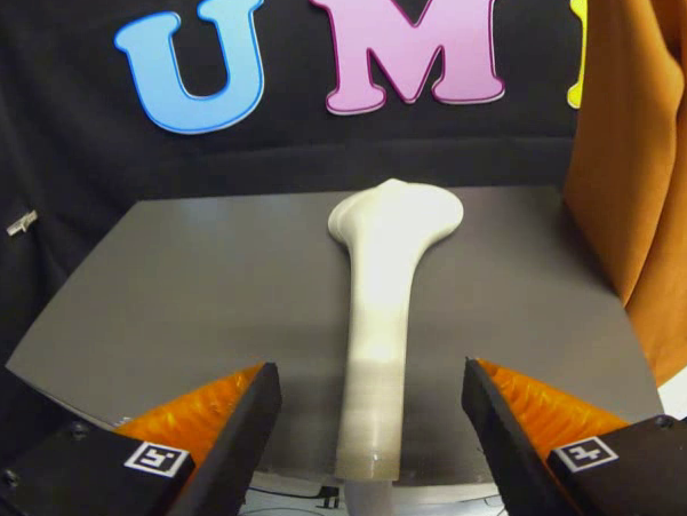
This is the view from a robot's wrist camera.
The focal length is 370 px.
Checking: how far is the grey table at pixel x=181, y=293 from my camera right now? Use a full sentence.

Along the camera's viewing axis, the grey table at pixel x=181, y=293 is 30 centimeters out.

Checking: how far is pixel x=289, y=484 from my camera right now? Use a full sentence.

Along the camera's viewing axis, pixel x=289, y=484 is 18 centimeters out.

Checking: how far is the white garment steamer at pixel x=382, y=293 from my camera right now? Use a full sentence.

Along the camera's viewing axis, the white garment steamer at pixel x=382, y=293 is 24 centimeters out.

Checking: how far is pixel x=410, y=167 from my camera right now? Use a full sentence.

Along the camera's viewing axis, pixel x=410, y=167 is 76 centimeters out.

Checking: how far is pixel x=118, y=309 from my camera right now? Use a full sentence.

Along the camera's viewing axis, pixel x=118, y=309 is 29 centimeters out.

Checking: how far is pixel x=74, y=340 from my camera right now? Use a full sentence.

Along the camera's viewing axis, pixel x=74, y=340 is 27 centimeters out.

